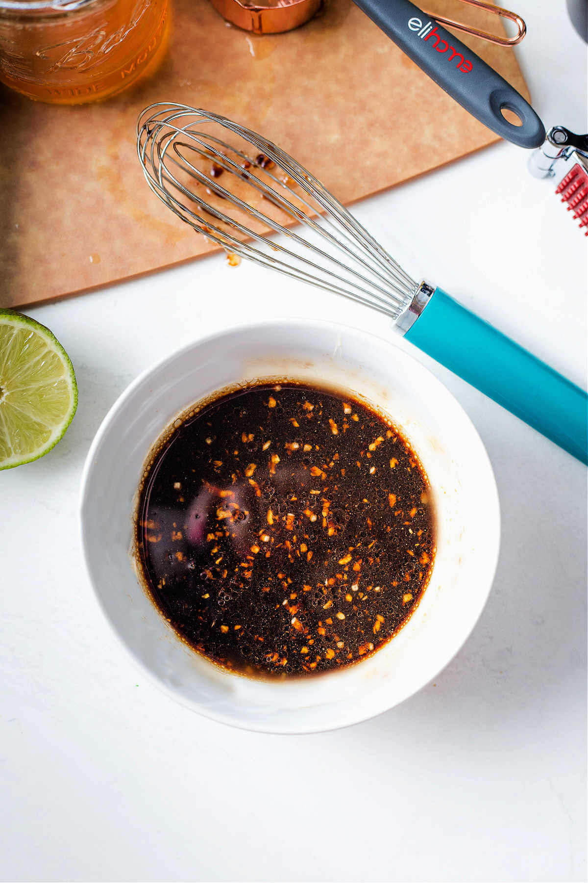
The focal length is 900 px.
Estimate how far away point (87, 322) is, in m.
0.331
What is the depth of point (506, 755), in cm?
32.8
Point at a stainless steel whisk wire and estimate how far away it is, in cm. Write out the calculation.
Pixel: (324, 224)
Opposite edges: (139, 123), (409, 301)
Apparent size = sqrt((409 - 139)**2 + (301 - 123)**2) = 323 px
Actual size ~ 11.7 cm
Distance = focal length * actual size / apparent size = 900 * 11.7 / 323 = 32.6 cm
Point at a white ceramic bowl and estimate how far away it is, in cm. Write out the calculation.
Pixel: (434, 451)
Opposite edges: (92, 444), (487, 596)
Apparent size = sqrt((487 - 92)**2 + (596 - 444)**2) = 423 px
Actual size ~ 14.2 cm
Distance = focal length * actual size / apparent size = 900 * 14.2 / 423 = 30.2 cm
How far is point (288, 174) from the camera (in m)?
0.323
